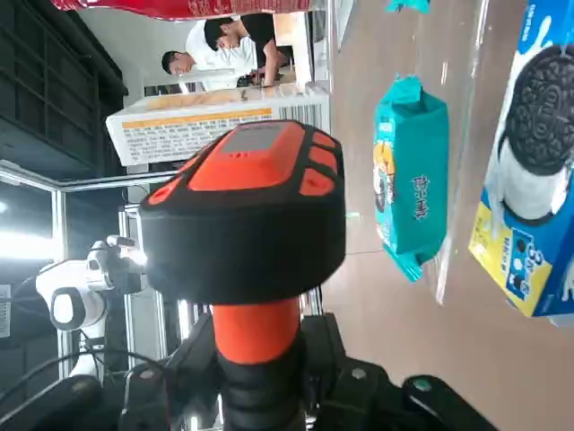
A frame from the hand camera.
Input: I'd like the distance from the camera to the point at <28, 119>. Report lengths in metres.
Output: 3.767m
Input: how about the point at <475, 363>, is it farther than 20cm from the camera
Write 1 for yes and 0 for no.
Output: 1
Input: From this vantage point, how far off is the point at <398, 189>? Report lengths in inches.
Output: 8.1in
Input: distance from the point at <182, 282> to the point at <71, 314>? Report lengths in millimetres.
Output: 964mm
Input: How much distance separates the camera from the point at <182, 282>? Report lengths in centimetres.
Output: 8.1cm
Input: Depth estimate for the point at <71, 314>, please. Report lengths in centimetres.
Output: 86.0cm
